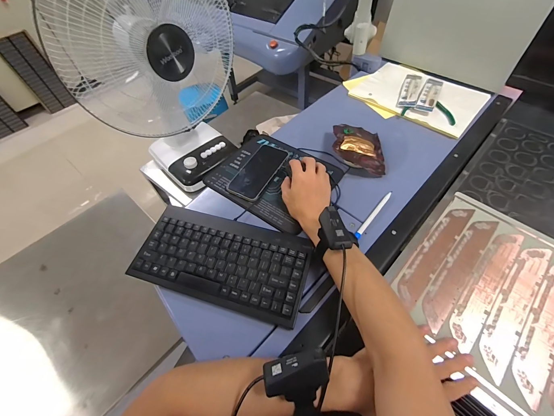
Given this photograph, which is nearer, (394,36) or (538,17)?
(538,17)

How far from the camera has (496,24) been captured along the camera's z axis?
25.08 inches

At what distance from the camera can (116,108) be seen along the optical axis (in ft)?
2.244

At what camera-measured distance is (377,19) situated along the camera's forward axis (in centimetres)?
78.7

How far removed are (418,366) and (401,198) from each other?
1.083 ft

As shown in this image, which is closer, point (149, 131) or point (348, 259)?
point (348, 259)

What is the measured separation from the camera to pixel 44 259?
75.7cm

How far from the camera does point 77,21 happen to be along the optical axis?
22.42 inches

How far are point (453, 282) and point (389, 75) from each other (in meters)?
0.632

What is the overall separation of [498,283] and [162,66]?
0.848 meters

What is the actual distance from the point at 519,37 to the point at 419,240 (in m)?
0.587

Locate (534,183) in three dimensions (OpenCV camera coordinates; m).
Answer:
(0.526, -0.050, 0.518)

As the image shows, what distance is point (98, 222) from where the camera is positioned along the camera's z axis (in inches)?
32.88

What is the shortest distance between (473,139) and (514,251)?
0.298 meters

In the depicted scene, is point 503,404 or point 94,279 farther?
point 94,279

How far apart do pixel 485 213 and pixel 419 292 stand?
22.3 centimetres

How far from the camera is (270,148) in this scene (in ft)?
1.946

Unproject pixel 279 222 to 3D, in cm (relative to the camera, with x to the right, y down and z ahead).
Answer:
(0.5, 2.8, 49.5)

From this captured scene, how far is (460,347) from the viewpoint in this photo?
0.359m

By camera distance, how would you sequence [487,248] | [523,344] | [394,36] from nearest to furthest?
[523,344]
[487,248]
[394,36]

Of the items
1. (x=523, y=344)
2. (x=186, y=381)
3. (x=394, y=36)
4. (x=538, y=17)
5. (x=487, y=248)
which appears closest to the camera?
(x=186, y=381)

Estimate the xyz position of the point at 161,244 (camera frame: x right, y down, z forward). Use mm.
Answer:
(-205, 65, 451)

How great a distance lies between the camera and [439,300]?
39.9 cm
